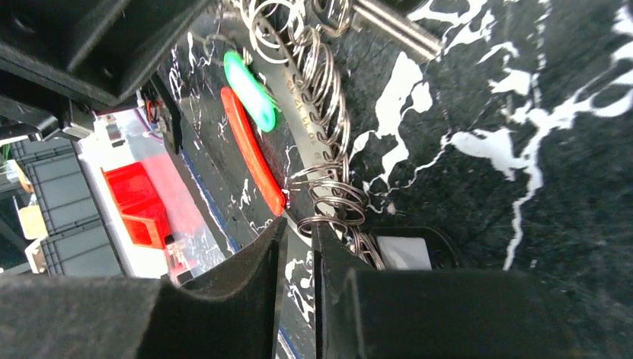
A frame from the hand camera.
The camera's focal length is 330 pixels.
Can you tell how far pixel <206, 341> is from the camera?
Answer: 51 mm
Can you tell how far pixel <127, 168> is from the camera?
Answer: 712 mm
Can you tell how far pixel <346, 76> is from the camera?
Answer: 118 mm
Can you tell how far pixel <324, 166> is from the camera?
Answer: 139 mm
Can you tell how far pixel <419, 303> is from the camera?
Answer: 32 mm
